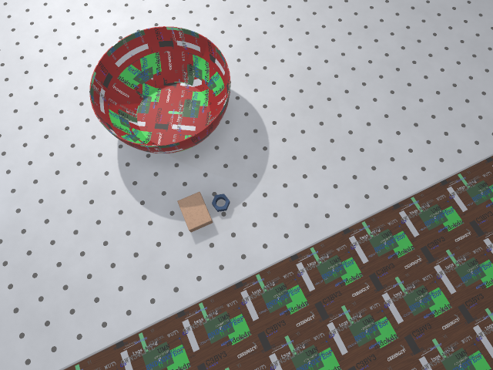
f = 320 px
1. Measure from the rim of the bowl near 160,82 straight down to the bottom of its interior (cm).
9.3
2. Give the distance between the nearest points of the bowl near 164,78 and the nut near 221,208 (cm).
8.7
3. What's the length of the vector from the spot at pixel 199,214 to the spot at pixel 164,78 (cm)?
27.6
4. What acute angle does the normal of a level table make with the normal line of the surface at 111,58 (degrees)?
85
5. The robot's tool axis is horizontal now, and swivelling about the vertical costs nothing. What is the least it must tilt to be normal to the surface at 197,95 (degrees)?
89
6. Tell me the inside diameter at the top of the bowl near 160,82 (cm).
21.6
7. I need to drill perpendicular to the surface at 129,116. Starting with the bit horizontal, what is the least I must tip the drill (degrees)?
41
